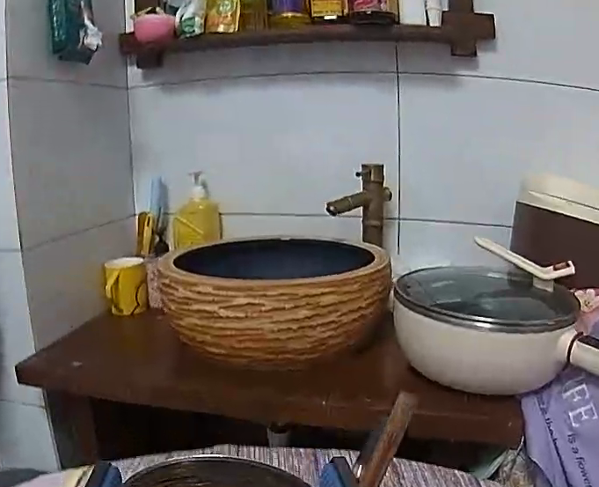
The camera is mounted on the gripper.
camera-to-spot at pixel column 336, row 13 distance (millimetres) ... 967
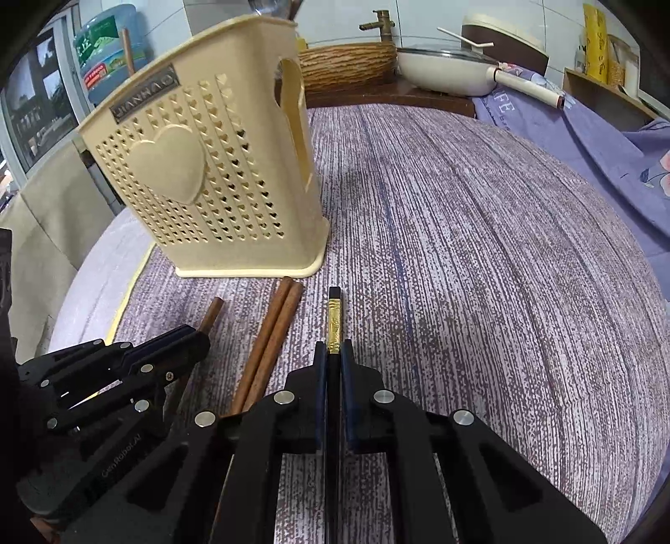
camera-to-spot at pixel column 528, row 330 distance (millimetres) ... 121
